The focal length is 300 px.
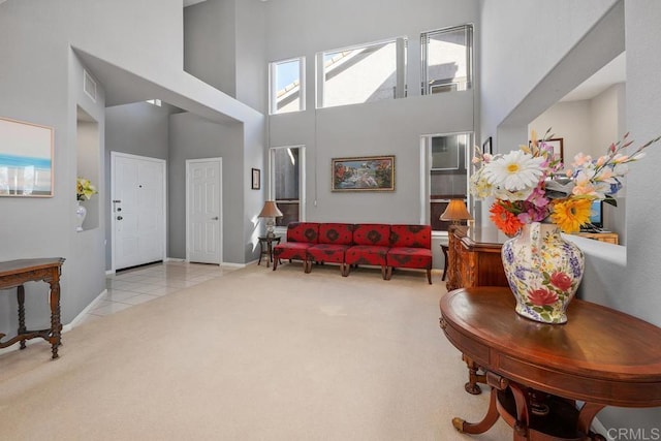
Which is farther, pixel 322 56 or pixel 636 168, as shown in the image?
pixel 322 56

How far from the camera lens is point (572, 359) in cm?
85

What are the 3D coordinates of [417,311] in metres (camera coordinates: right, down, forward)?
(0.98, 1.02, 3.37)

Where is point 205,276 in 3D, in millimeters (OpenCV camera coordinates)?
(-2115, 940, 5043)

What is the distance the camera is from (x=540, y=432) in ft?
3.63

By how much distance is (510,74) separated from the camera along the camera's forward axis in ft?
9.77

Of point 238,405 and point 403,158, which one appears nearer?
point 238,405

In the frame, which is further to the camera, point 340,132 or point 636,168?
point 340,132

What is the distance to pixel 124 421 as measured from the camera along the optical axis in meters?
1.64

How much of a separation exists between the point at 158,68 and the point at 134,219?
9.91 feet

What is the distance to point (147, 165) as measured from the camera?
231 inches

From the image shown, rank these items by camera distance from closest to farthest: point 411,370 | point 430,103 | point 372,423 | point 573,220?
point 573,220 < point 372,423 < point 411,370 < point 430,103

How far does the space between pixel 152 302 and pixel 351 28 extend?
580cm

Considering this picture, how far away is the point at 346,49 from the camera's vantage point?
5.90 m

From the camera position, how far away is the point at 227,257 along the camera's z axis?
19.3ft

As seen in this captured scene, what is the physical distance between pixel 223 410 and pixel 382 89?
5.69 meters

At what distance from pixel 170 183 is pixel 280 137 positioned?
2.50 metres

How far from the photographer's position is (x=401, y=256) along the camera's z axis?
4.70 meters

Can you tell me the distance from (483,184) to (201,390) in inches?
79.5

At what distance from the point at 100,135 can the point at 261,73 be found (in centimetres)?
360

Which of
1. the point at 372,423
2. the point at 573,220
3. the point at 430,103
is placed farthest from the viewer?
the point at 430,103

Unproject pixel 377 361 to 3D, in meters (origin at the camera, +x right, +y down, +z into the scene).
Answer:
(0.36, 1.08, 2.28)

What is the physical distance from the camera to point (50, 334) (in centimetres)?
237
